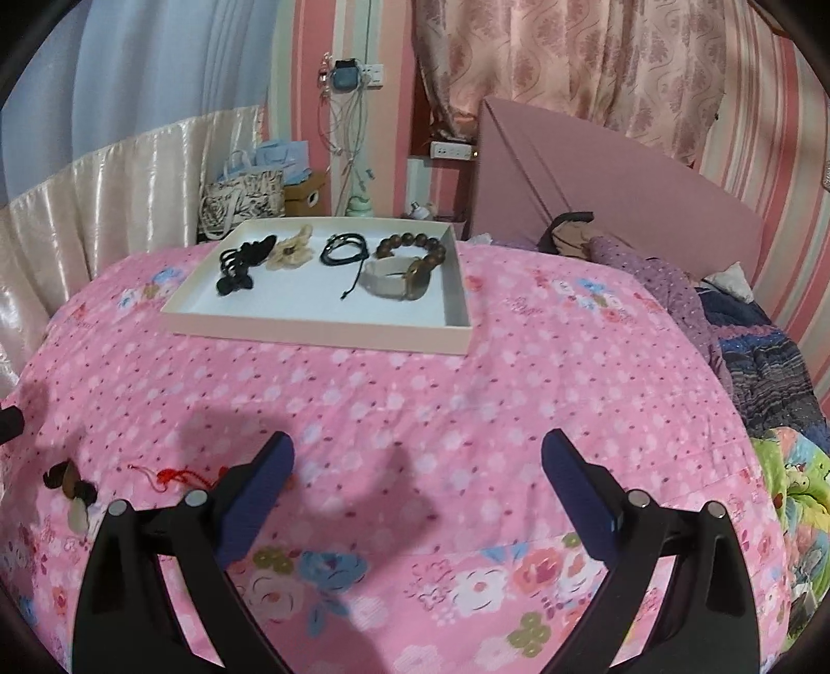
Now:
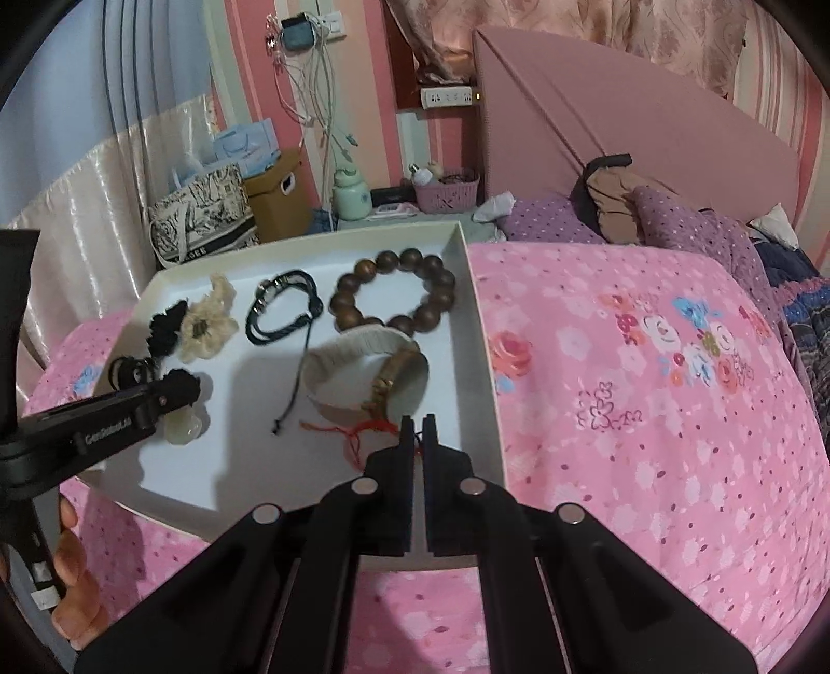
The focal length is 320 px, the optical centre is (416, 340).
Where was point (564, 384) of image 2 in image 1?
[499, 293]
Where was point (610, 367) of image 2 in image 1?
[526, 292]
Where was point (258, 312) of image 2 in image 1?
[329, 250]
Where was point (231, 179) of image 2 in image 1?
[277, 181]
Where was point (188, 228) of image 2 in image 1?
[235, 211]
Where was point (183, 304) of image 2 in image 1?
[272, 238]
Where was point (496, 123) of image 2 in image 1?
[486, 177]
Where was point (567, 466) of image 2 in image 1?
[499, 320]
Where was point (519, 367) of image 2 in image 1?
[476, 288]
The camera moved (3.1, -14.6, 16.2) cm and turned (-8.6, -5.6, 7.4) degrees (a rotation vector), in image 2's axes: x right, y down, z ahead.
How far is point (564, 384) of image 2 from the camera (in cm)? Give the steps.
In image 1: (499, 293)
Lens distortion: too large to triangulate
Depth ≈ 17.4 cm
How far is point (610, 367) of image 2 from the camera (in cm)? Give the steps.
In image 1: (526, 292)
Lens distortion: too large to triangulate
Depth ≈ 17.5 cm
